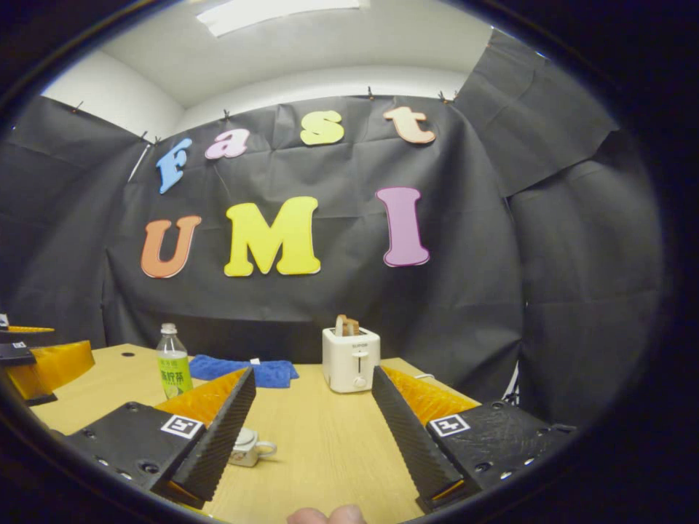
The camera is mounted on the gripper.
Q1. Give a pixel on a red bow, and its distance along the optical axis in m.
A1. not in frame

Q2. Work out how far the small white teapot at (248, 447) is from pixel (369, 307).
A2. about 0.633 metres

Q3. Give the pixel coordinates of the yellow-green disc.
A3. yellow-green disc not found

